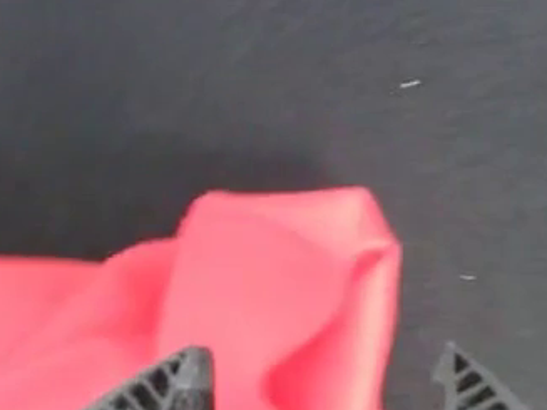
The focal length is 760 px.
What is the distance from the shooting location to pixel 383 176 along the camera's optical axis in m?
0.229

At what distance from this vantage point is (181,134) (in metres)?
0.240

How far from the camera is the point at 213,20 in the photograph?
250mm

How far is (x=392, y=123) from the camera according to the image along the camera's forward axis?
9.19 inches

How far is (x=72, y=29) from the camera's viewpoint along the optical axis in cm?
25.5

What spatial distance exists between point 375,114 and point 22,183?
0.114 m

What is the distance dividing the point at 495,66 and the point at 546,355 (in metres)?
0.087

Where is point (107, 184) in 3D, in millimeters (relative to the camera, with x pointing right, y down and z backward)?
(-52, -6, -238)

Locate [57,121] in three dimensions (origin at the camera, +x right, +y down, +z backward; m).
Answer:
(-0.070, -0.027, -0.247)

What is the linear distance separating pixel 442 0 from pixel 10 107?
0.467 feet

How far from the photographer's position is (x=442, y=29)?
0.787ft

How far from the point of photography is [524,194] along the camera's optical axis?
0.223 meters

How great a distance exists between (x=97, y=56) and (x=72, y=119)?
2.3cm

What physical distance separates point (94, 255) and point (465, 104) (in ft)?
0.398

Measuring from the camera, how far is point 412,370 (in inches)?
8.34

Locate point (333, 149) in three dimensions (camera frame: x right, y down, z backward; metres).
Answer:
(0.018, -0.017, -0.233)

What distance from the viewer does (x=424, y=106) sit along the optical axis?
0.234m

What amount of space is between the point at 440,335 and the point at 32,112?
0.147 metres
